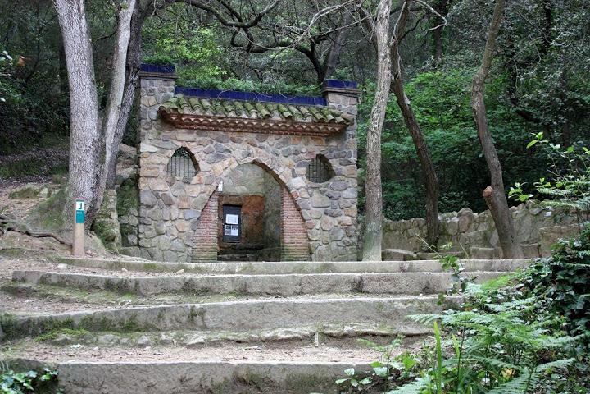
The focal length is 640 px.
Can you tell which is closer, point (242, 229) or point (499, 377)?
point (499, 377)

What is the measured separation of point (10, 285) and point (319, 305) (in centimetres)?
296

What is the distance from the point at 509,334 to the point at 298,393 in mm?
1255

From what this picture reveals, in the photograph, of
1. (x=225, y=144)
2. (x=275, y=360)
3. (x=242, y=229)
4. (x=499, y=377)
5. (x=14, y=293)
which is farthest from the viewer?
(x=242, y=229)

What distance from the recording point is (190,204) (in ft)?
38.0

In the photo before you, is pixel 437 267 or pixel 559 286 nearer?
pixel 559 286

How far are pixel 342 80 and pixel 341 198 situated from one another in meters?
2.40

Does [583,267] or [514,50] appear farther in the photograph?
[514,50]

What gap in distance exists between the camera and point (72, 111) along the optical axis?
857 cm

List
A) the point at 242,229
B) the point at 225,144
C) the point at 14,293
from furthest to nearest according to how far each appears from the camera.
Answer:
the point at 242,229 > the point at 225,144 > the point at 14,293

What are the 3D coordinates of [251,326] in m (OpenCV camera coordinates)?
(-0.31, 0.93, 4.60)

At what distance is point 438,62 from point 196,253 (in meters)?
7.43

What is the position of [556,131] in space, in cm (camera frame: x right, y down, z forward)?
(494, -123, 1209)

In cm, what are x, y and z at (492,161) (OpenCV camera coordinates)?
(302, -55, 980)

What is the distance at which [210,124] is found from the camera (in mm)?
11547

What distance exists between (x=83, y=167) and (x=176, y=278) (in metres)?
3.93

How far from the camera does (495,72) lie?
13008mm

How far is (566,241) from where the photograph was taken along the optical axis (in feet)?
14.0

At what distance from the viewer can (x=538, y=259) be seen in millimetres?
4449

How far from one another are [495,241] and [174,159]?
7.09 meters

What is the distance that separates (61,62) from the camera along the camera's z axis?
17.8 meters

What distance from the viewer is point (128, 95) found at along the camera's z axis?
11.0 metres

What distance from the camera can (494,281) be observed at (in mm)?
3594
